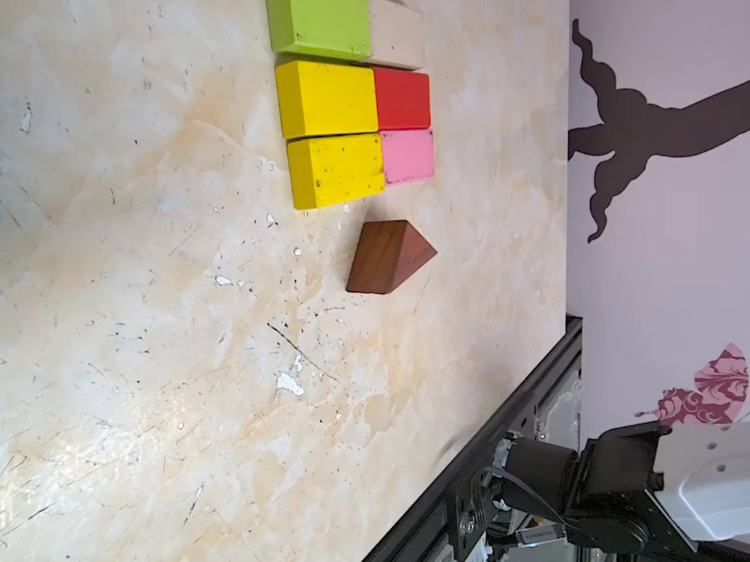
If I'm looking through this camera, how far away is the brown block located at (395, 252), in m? 0.27
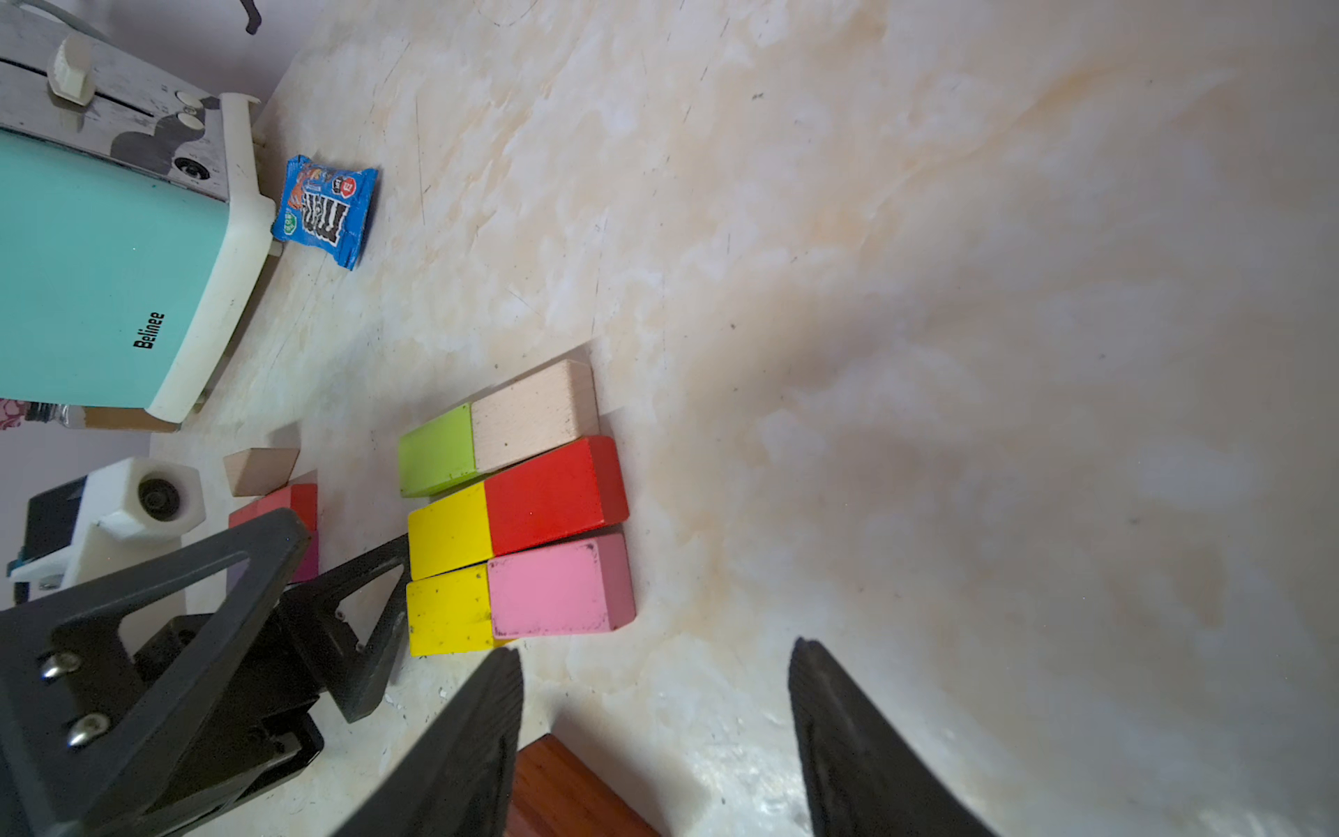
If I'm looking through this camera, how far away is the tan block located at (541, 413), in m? 0.19
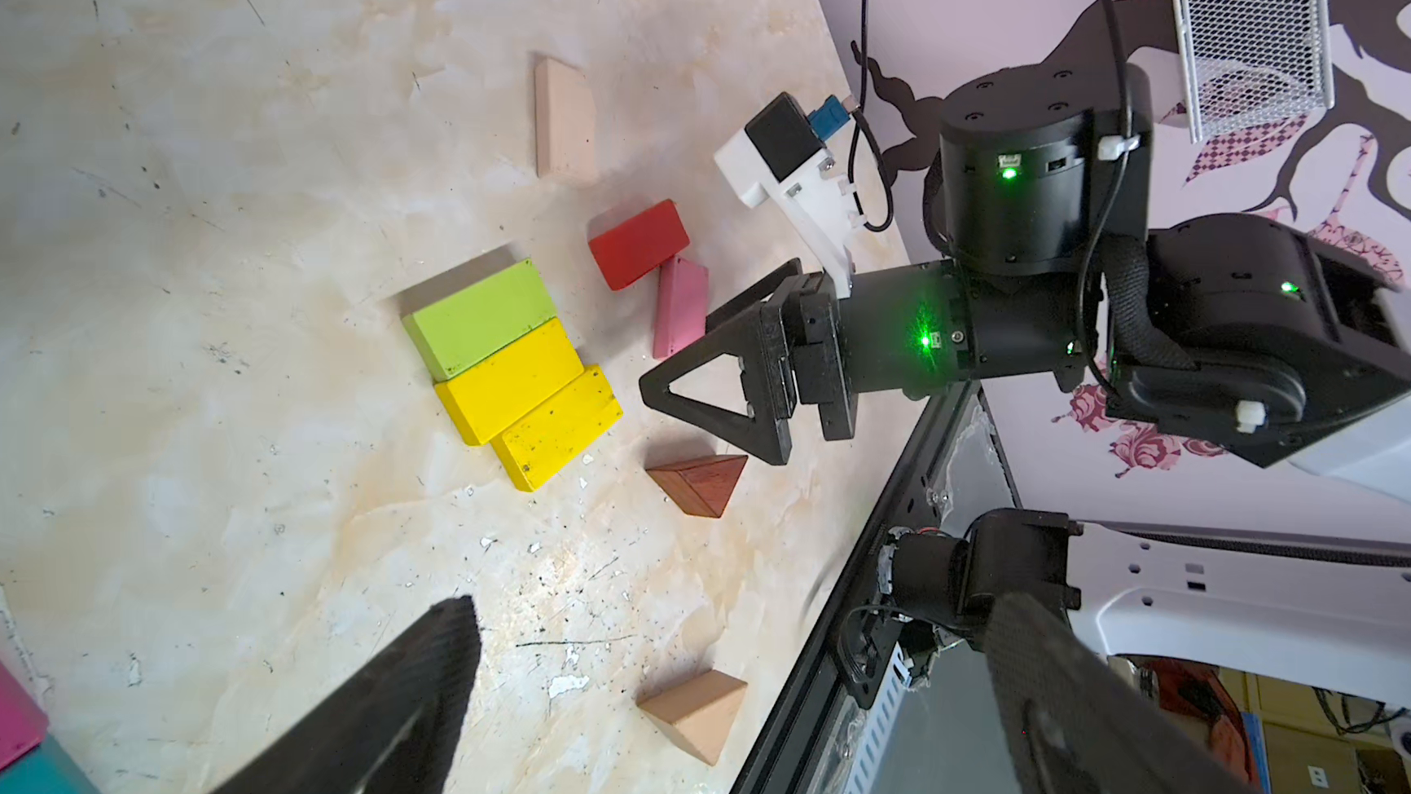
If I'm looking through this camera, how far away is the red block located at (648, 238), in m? 0.32
